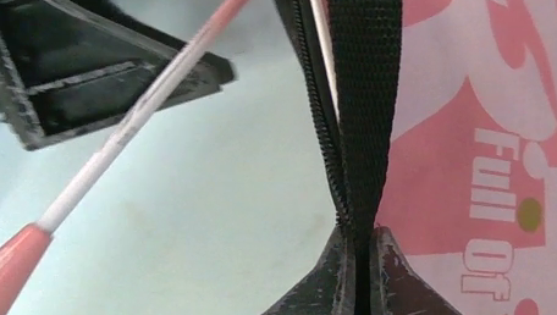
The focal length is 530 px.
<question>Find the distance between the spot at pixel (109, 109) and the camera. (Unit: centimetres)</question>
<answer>25.7</answer>
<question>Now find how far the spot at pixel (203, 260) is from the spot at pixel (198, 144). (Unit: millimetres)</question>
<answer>83</answer>
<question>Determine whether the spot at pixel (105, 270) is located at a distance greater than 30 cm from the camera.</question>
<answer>yes</answer>
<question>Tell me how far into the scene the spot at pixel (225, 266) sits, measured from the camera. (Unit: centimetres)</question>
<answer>37.2</answer>
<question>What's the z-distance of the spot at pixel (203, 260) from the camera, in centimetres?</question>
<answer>38.0</answer>
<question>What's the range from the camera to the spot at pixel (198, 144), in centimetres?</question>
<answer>39.6</answer>
